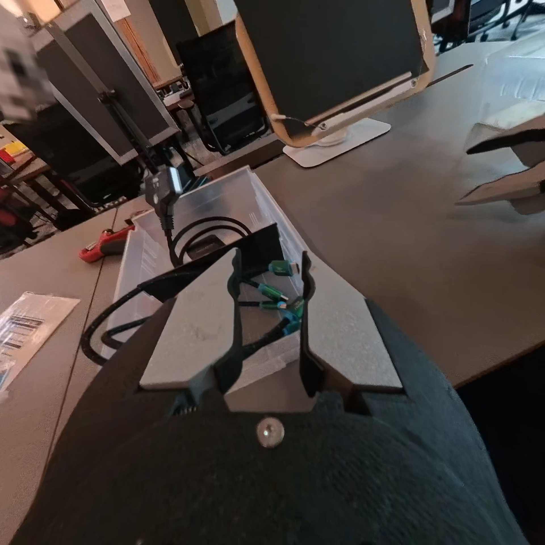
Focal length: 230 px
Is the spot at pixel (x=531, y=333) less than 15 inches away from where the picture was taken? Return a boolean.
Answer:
True
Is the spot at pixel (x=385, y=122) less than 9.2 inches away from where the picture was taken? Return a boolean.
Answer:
False
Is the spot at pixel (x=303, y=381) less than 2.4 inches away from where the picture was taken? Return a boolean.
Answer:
False
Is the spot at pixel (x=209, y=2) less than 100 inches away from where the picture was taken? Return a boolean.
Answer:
False
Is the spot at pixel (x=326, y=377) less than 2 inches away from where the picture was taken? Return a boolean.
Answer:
False
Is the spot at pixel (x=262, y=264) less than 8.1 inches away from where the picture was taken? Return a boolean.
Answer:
False
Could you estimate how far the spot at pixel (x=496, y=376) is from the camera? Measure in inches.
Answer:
About 9.2 inches.
